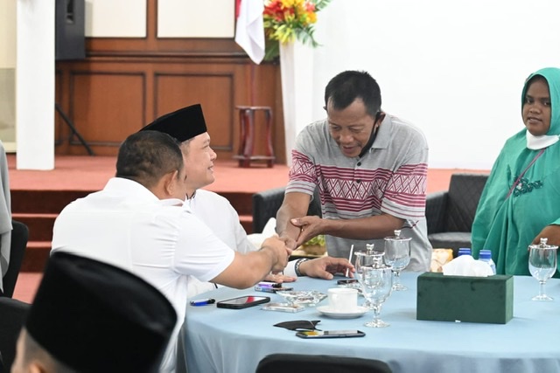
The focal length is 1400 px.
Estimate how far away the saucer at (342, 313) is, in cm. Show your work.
Opposite edges: (317, 310), (368, 311)
Physical span parallel to the image plane ≈ 14.7 cm
Span in pixels = √((368 - 317)² + (311 - 310)²) = 51 px
Depth = focal length × physical span / span in pixels = 1400 × 14.7 / 51 = 403.5 cm
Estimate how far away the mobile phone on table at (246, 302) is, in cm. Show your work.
Opposite edges: (217, 307), (269, 297)
Physical span parallel to the image plane ≈ 16.2 cm
Span in pixels = √((269 - 217)² + (307 - 297)²) = 53 px
Depth = focal length × physical span / span in pixels = 1400 × 16.2 / 53 = 427.9 cm
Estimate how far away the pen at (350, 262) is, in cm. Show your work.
Opposite edges: (352, 244), (346, 277)
Physical span parallel to the image plane ≈ 12.0 cm
Span in pixels = √((352 - 346)² + (277 - 244)²) = 34 px
Depth = focal length × physical span / span in pixels = 1400 × 12.0 / 34 = 494.1 cm
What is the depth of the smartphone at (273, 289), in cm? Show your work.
Opposite edges: (254, 289), (293, 289)
Physical span parallel to the image plane ≈ 12.8 cm
Span in pixels = 293 - 254 = 39 px
Depth = focal length × physical span / span in pixels = 1400 × 12.8 / 39 = 459.5 cm
